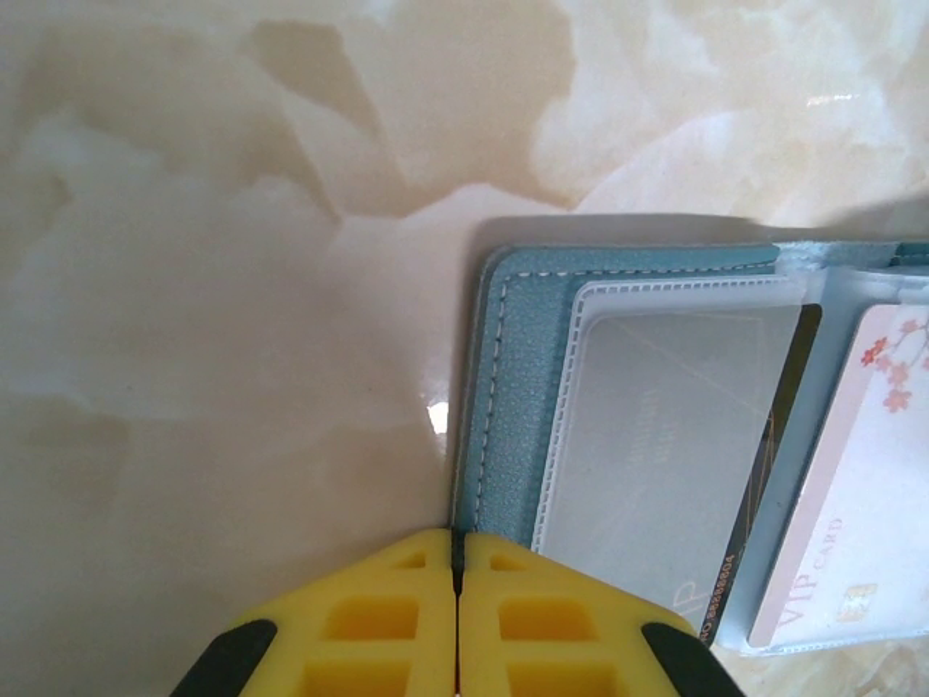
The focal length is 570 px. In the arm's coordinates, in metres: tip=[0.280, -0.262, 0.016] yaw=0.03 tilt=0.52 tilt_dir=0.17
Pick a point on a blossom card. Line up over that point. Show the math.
Blossom card: at (857, 508)
Spot straight below the gripper: (453, 553)
Error right in the image ≈ 0.092 m
Error up in the image ≈ -0.012 m, ignoring height (the point only appears above the landing spot because of the viewpoint)
Image right, in the arm's axes = (cos(yaw), sin(yaw)) = (cos(0.03), sin(0.03)) = (1.000, 0.030)
Image up, in the arm's axes = (-sin(yaw), cos(yaw)) = (-0.030, 1.000)
Move = error right × image right + error up × image up = 0.092 × (1.000, 0.030) + (-0.012) × (-0.030, 1.000) = (0.092, -0.009) m
Goal = tip + move = (0.280, -0.262) + (0.092, -0.009) = (0.372, -0.271) m
Length of the move = √(0.092² + (-0.009)²) = 0.092 m
Lined up already (within 0.02 m)? 0.092 ≥ 0.02, so no
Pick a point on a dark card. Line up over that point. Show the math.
Dark card: at (755, 495)
Spot straight below the gripper: (453, 553)
Error right in the image ≈ 0.065 m
Error up in the image ≈ -0.004 m
Image right, in the arm's axes = (cos(yaw), sin(yaw)) = (cos(0.03), sin(0.03)) = (1.000, 0.030)
Image up, in the arm's axes = (-sin(yaw), cos(yaw)) = (-0.030, 1.000)
Move = error right × image right + error up × image up = 0.065 × (1.000, 0.030) + (-0.004) × (-0.030, 1.000) = (0.065, -0.002) m
Goal = tip + move = (0.280, -0.262) + (0.065, -0.002) = (0.345, -0.264) m
Length of the move = √(0.065² + (-0.002)²) = 0.065 m
Lined up already (within 0.02 m)? 0.065 ≥ 0.02, so no
